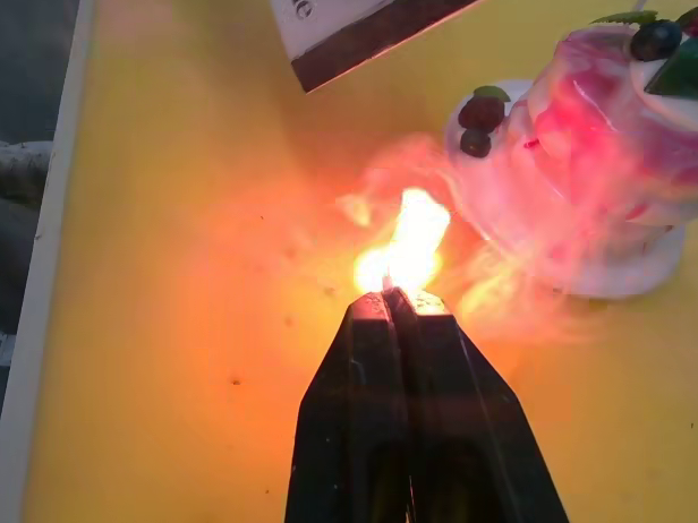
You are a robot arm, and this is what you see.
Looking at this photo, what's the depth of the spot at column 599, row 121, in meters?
I'd say 0.155 meters.
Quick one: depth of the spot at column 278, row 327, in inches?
Its depth is about 6.6 inches.
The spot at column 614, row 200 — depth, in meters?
Its depth is about 0.161 meters.
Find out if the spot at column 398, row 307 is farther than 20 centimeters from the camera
No.
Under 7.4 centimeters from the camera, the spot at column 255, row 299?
No.
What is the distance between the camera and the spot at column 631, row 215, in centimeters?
Looks like 16.1 centimeters.
